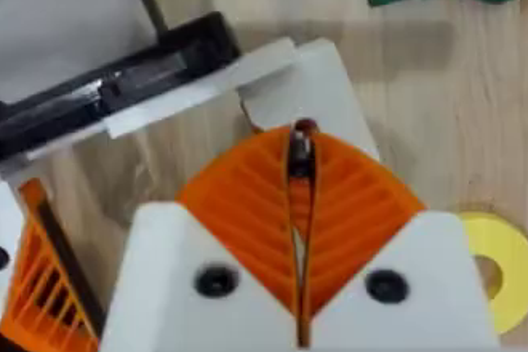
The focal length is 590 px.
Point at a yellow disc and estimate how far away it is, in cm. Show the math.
Position in the image: (498, 244)
Edge pixels: (492, 215), (524, 319)
Apparent span = sqrt((524 - 492)^2 + (319 - 215)^2) = 109 px
Physical span ≈ 7.8 cm
Distance from the camera = focal length * physical span / apparent span = 590 * 7.8 / 109 = 42.2 cm
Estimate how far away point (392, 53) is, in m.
0.391
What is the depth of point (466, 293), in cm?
13.7
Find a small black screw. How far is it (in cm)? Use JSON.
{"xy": [384, 282], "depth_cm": 14.2}
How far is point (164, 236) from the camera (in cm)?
15.0
